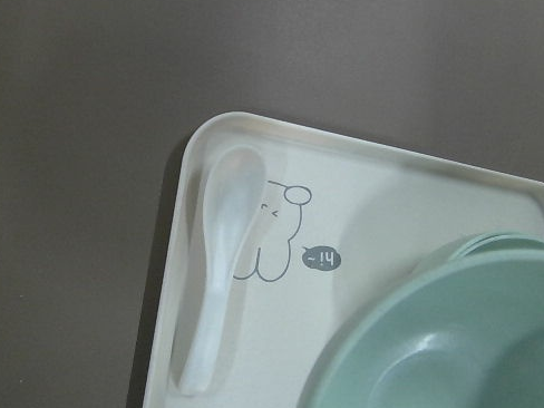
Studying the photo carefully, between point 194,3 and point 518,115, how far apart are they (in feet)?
0.867

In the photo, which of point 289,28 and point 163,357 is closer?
point 163,357

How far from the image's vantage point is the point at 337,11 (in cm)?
34.5

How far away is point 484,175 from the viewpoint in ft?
1.270

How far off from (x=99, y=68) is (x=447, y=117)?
9.60 inches

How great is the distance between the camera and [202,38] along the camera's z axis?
0.308 metres

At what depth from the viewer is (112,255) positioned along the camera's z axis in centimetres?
29.0

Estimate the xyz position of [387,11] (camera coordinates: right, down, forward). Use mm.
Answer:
(79, -133, 360)

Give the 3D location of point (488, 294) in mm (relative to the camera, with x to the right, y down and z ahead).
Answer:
(82, 34, 200)

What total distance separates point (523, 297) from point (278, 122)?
0.173m

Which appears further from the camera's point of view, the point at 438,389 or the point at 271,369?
the point at 271,369

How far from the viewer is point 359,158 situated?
35.1 centimetres

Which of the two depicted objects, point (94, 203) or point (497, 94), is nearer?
point (94, 203)

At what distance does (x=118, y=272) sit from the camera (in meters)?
0.291

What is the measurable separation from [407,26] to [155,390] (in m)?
0.292

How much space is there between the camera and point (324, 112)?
0.342 meters

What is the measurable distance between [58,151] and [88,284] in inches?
2.97

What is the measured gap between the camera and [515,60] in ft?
1.337

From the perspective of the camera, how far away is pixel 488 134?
0.398 m

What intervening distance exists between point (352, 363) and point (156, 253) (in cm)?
14.6

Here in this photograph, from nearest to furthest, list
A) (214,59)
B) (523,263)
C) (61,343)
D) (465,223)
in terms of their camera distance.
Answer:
(523,263)
(61,343)
(214,59)
(465,223)

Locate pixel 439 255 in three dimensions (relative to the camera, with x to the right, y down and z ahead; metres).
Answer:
(0.113, 0.035, 0.356)

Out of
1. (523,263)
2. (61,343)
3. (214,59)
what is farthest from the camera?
(214,59)
